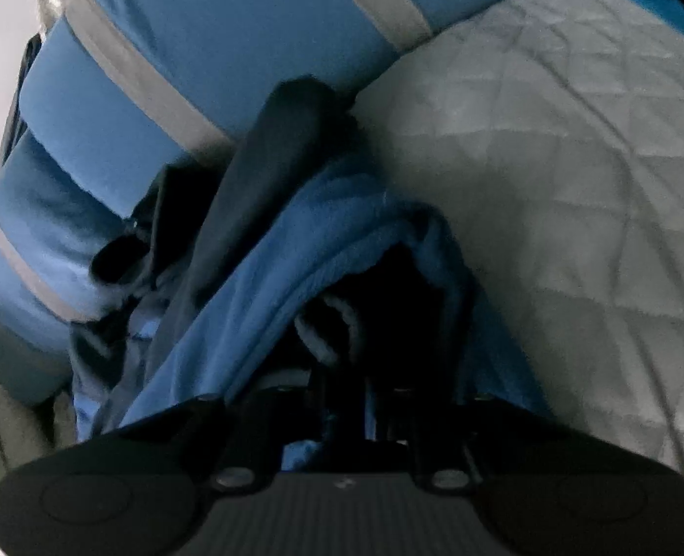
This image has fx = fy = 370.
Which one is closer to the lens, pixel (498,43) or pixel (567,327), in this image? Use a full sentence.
Weighing pixel (498,43) against pixel (567,327) for camera distance, the nearer is pixel (567,327).
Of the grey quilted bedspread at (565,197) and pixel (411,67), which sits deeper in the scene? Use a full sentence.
Between the grey quilted bedspread at (565,197) and pixel (411,67), the greater distance from the camera belongs to pixel (411,67).
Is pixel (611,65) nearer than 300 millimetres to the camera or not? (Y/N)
Y
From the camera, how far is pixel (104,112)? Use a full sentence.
Pixel (104,112) lies at roughly 303 millimetres from the camera.
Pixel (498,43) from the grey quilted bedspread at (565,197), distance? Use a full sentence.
The distance separating pixel (498,43) and the grey quilted bedspread at (565,197) is roughly 156 millimetres.
